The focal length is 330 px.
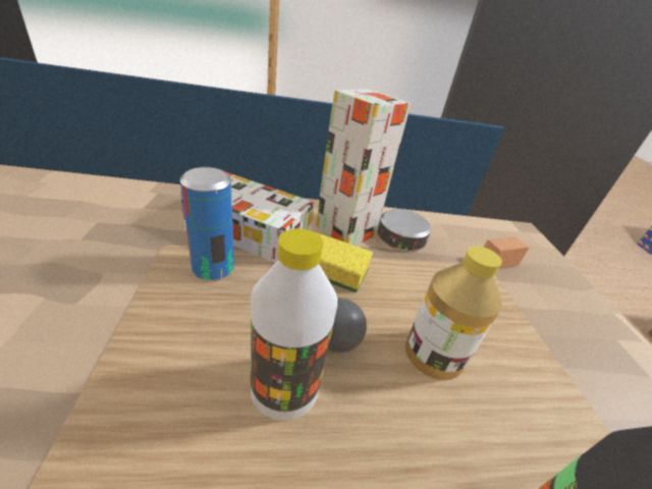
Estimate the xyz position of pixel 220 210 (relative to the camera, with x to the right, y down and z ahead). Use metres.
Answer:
(-0.117, -0.038, 0.368)

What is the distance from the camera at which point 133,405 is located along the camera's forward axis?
287 mm

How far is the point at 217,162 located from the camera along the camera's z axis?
0.862 meters

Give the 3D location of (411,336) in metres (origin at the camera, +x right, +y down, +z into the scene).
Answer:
(0.093, 0.101, 0.363)

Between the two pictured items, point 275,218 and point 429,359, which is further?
point 275,218

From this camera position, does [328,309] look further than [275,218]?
No

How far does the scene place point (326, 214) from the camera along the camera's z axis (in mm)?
534

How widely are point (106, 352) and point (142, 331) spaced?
0.036m

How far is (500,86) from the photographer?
4.043ft

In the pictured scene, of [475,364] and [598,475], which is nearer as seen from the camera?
[598,475]

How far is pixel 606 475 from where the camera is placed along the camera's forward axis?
6.22 inches

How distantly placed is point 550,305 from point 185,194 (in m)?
0.508

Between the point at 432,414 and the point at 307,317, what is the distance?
0.606 ft

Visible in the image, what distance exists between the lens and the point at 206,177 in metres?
0.361

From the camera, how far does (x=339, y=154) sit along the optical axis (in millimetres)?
470

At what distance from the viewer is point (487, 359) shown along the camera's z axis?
14.98 inches

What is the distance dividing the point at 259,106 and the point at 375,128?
463 mm
